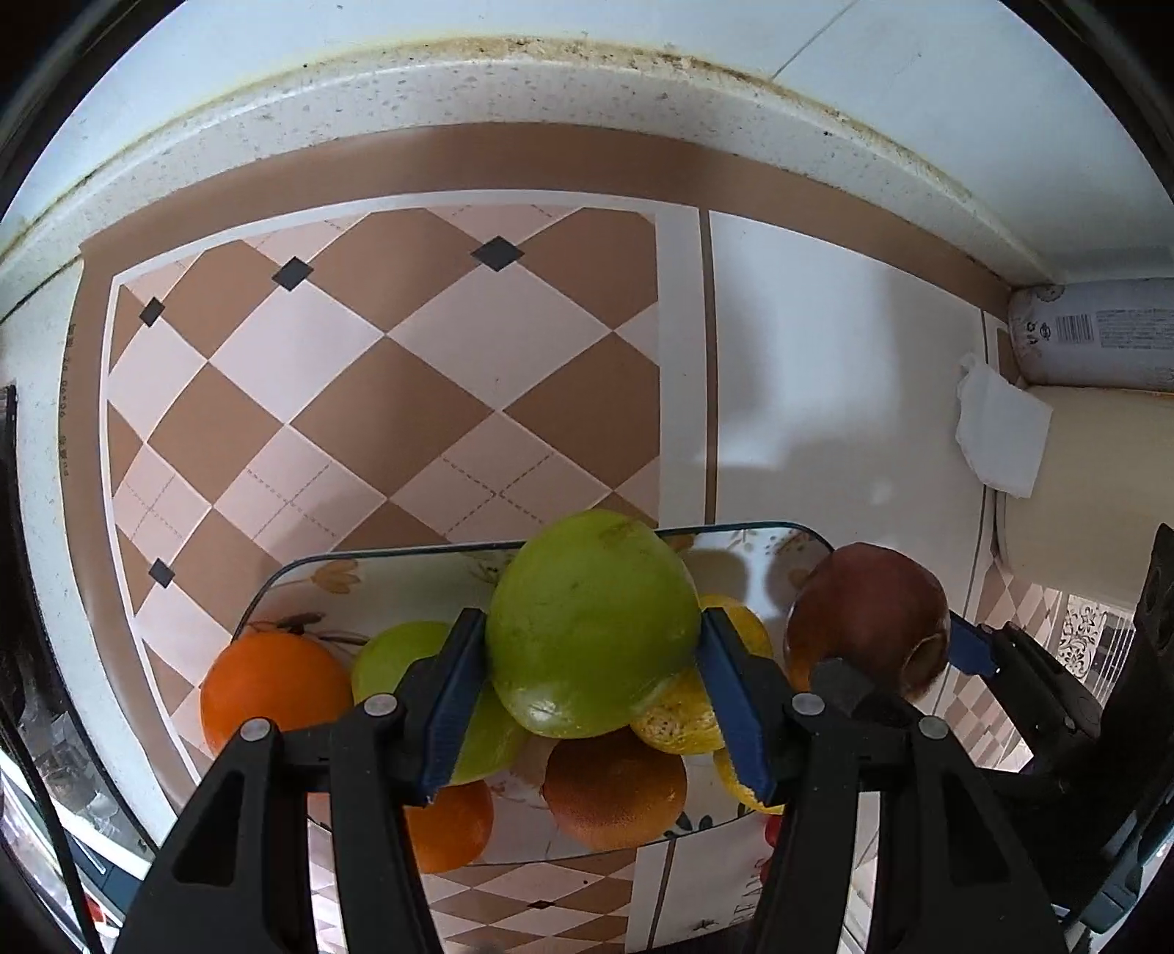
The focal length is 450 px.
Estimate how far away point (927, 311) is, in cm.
18.8
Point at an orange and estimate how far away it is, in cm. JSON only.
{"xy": [613, 793], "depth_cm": 12.7}
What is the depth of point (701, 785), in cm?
18.5
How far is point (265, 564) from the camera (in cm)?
14.4
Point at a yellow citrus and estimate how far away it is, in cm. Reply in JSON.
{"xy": [679, 723], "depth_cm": 12.2}
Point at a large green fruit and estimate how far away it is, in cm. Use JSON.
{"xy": [593, 614], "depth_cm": 9.6}
